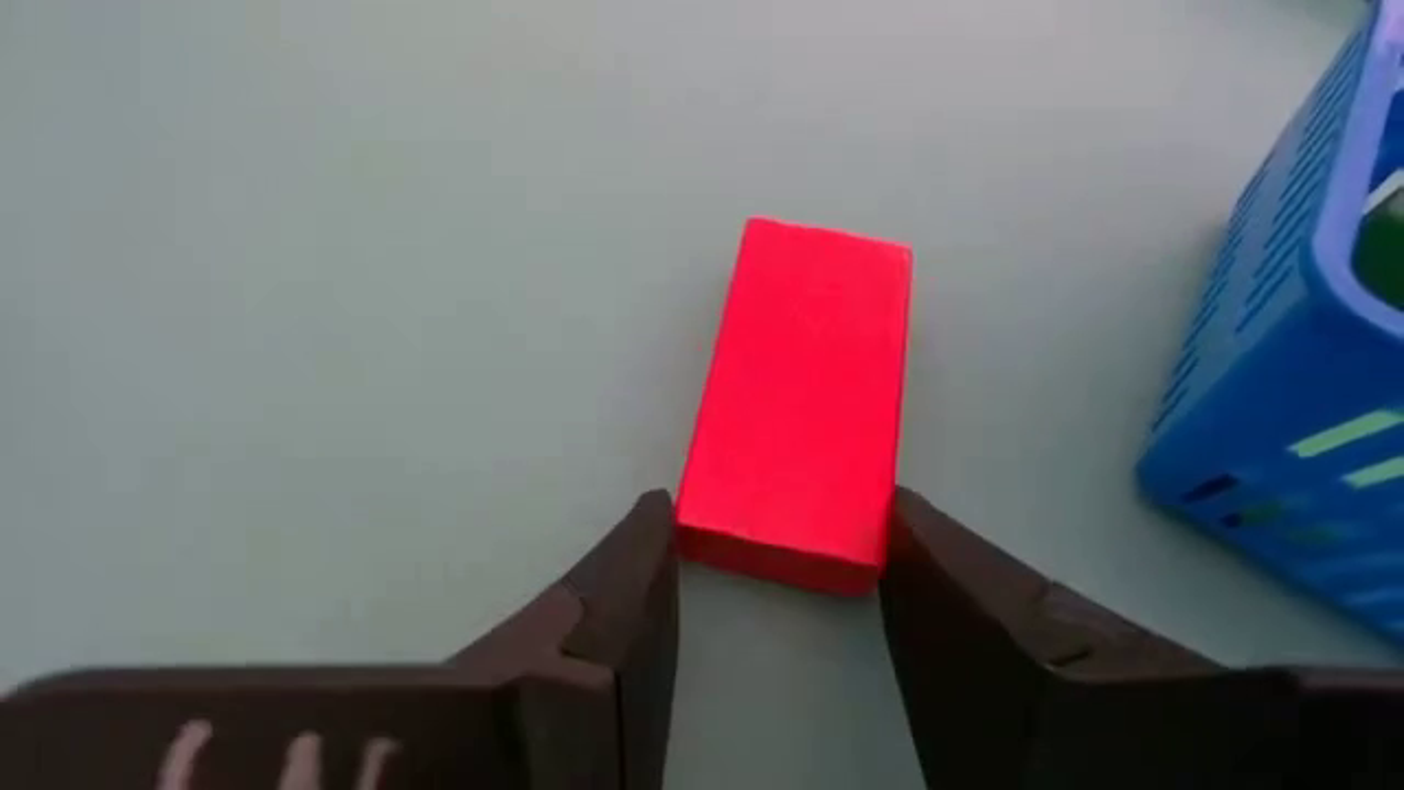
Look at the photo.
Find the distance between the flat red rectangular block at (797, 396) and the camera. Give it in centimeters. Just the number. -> 11.5
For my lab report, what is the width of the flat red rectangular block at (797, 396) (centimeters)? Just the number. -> 3.1
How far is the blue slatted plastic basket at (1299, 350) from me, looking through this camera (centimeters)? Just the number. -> 7.9
